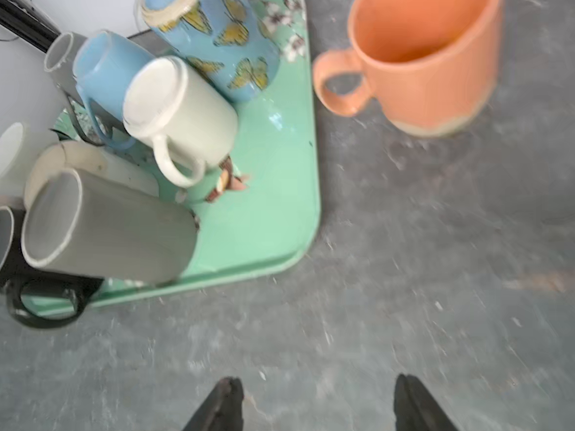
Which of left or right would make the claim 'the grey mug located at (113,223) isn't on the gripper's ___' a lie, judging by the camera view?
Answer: left
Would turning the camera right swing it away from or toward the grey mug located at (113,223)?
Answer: away from
